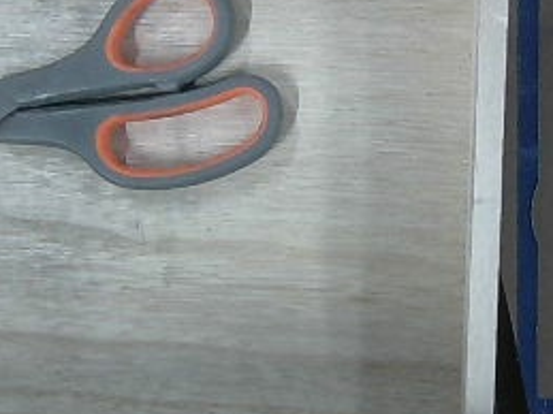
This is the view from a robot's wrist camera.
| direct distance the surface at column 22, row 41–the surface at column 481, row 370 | 0.202 m |
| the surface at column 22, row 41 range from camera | 0.374 m |
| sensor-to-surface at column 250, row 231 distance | 0.374 m |
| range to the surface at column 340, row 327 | 0.377 m |
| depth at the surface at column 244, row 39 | 0.359 m |
